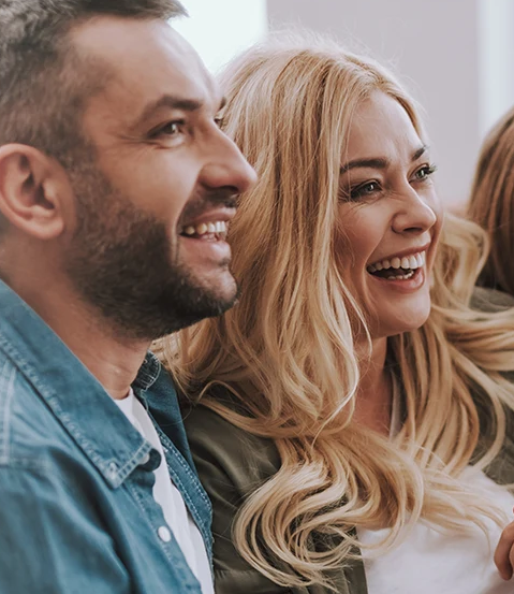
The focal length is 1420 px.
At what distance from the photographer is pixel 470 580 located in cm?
135

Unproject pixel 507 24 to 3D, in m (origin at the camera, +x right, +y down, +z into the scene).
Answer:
(0.54, -0.59, 3.09)

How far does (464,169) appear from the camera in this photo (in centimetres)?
308

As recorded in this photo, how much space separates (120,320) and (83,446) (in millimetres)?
122

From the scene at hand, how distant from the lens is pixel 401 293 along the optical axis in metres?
1.42

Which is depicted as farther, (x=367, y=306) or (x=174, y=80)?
(x=367, y=306)

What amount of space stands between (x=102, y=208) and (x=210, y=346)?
0.37 meters

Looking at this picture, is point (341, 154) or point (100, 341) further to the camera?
point (341, 154)

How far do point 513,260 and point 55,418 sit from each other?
32.8 inches

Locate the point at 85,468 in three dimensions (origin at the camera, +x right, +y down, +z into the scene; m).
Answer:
(-0.12, 0.12, 0.98)

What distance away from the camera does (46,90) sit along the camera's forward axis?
3.44 feet

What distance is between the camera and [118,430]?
3.46 ft

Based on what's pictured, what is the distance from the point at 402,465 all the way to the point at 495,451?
125 millimetres

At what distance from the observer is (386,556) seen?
133 cm

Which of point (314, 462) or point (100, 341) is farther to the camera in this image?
point (314, 462)

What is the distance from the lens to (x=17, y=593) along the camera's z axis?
899mm

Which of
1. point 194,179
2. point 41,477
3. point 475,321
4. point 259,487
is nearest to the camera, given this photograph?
point 41,477

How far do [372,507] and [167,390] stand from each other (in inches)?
8.9

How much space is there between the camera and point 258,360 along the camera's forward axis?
54.3 inches

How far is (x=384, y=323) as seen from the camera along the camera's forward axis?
4.69 ft

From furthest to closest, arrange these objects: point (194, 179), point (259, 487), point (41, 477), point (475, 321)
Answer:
point (475, 321), point (259, 487), point (194, 179), point (41, 477)

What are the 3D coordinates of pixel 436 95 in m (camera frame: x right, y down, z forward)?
(0.38, -0.42, 3.02)

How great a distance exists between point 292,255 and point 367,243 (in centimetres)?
8
